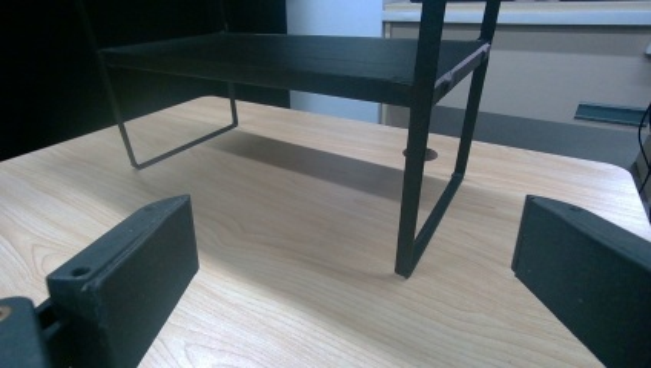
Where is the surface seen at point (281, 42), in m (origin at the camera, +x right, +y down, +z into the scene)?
(-0.060, -0.202, 0.470)

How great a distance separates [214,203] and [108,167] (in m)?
0.250

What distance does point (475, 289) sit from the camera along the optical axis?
1.069 feet

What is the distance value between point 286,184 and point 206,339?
27.2 centimetres

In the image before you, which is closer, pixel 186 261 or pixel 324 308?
pixel 186 261

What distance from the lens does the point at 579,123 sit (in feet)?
4.415

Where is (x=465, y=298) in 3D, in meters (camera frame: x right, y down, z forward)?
(0.135, 0.108, 0.317)

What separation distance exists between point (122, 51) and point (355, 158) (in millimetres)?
383

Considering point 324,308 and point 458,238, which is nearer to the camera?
point 324,308

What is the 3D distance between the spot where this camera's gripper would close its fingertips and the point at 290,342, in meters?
0.215

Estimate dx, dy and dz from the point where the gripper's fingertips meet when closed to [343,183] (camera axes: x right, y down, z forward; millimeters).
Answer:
(20, -11, 407)

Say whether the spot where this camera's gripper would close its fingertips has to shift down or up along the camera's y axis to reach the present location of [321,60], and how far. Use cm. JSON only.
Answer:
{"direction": "up", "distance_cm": 13.5}

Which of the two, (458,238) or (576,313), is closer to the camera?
(576,313)

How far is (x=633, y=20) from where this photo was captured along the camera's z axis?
1.115 m

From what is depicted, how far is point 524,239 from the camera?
89 mm

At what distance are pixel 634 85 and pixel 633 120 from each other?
14.0 cm

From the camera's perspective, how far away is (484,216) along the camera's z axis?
0.428m

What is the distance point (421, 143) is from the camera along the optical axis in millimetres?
268

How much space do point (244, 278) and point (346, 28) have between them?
5.095 ft

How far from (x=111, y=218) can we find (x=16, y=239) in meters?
0.105

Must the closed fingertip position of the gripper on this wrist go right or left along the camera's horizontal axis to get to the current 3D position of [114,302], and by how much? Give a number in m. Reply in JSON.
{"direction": "left", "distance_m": 0.047}

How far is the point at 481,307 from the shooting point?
30.6 centimetres

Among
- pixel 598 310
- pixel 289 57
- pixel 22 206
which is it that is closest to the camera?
pixel 598 310

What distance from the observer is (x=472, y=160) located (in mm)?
568

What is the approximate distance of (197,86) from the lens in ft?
3.826

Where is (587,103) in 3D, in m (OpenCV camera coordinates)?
(1.033, -0.321, 1.298)

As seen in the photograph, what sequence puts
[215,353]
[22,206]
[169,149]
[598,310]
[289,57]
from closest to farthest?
1. [598,310]
2. [215,353]
3. [289,57]
4. [22,206]
5. [169,149]
